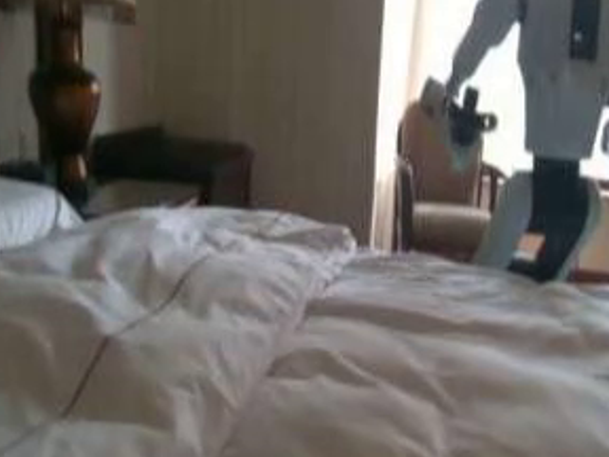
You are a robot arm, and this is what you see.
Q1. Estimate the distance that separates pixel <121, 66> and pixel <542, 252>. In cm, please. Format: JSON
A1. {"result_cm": 204.9}

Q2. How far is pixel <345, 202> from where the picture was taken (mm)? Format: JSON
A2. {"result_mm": 3538}

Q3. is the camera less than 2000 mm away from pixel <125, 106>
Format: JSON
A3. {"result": false}

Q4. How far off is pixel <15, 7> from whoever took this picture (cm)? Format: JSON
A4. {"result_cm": 225.9}

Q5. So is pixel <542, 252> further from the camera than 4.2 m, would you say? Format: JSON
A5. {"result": false}

